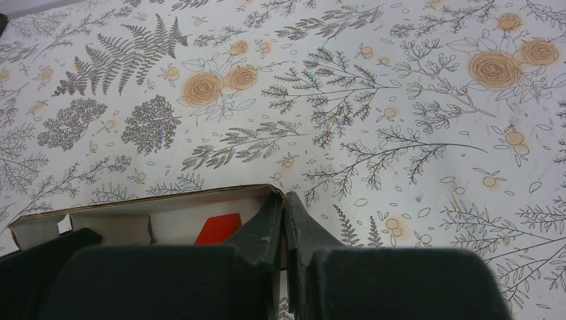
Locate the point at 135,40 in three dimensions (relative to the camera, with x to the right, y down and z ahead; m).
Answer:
(-0.169, -0.138, 0.322)

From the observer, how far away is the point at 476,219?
0.20 m

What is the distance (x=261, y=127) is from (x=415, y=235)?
15.1 cm

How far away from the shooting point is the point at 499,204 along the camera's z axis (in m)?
0.20

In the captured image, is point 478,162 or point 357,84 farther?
point 357,84

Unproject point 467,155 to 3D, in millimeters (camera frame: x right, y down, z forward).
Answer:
(140, -6, 221)

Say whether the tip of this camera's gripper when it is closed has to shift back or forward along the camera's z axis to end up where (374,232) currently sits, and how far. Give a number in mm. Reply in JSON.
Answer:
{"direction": "forward", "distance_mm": 61}

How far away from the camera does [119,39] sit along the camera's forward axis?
1.070 feet

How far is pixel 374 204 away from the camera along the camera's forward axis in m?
0.22

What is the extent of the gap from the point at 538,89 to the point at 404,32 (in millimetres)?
120

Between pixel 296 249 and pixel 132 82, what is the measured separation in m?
0.30

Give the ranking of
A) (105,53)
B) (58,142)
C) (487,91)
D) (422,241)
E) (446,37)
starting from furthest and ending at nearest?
(105,53) > (58,142) > (446,37) > (487,91) > (422,241)

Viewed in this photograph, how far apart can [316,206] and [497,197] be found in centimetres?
13.1

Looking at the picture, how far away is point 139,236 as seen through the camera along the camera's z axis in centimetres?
18.3

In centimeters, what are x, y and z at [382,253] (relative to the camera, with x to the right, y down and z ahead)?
(1.1, 1.0, 3.3)

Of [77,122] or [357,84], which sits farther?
[77,122]

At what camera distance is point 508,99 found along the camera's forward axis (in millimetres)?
233

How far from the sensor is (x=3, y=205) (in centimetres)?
26.6

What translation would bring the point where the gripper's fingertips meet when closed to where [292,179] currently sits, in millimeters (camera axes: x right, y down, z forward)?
(6, -6, 85)

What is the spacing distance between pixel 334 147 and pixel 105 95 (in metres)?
0.24

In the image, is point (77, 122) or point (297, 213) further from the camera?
point (77, 122)

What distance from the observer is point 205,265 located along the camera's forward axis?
0.106 feet

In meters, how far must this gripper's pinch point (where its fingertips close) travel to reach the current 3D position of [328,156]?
0.10

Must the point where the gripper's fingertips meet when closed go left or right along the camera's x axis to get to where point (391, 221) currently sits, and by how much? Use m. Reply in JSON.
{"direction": "right", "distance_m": 0.078}

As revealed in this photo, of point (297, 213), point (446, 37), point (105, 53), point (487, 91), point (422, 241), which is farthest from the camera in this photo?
point (105, 53)

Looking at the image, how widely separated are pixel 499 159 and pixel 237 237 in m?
0.22

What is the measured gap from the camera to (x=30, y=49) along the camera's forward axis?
0.34 meters
